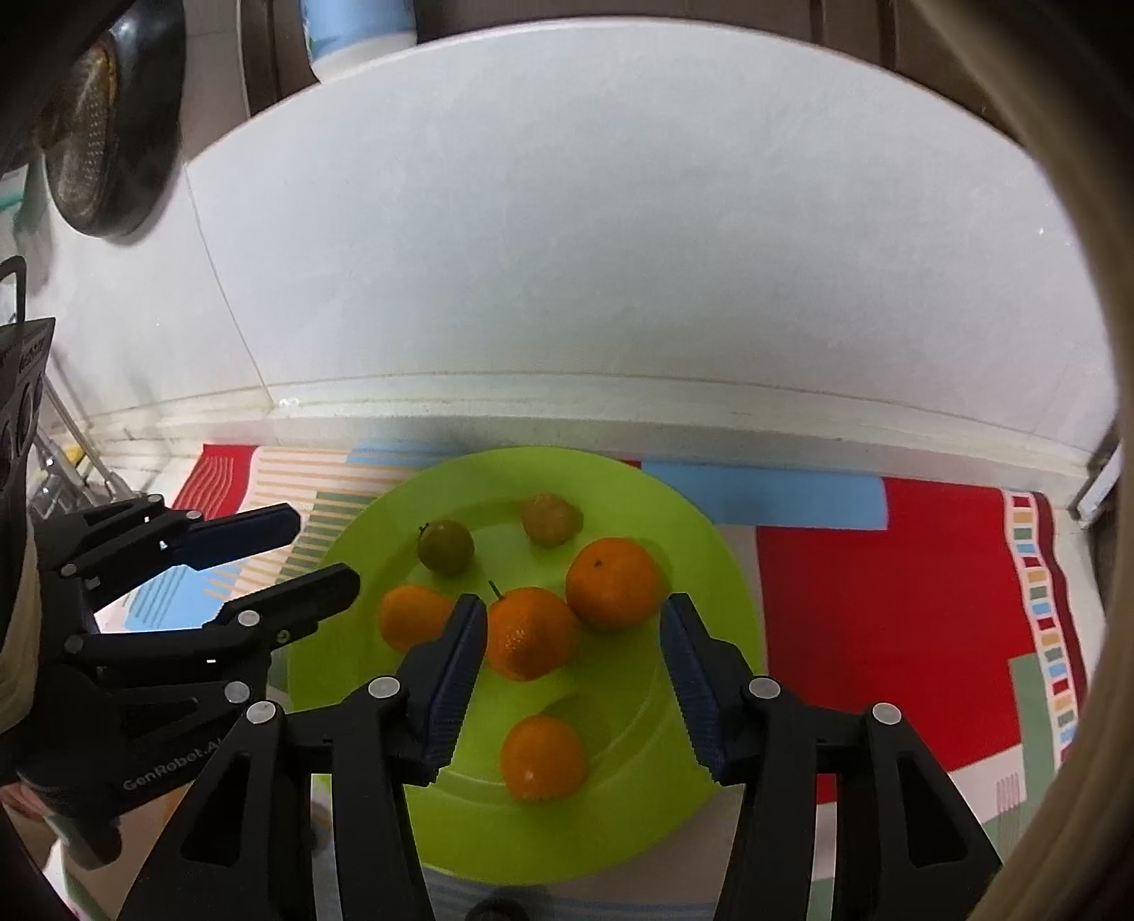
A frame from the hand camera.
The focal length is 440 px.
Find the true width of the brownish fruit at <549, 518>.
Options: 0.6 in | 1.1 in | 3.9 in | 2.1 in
1.1 in
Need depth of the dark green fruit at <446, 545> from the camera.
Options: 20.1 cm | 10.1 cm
20.1 cm
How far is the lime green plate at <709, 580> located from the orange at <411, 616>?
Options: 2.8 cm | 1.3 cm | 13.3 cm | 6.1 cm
13.3 cm
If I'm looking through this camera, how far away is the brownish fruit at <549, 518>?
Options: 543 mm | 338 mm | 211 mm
211 mm
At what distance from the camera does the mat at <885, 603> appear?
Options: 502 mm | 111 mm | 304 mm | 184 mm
184 mm
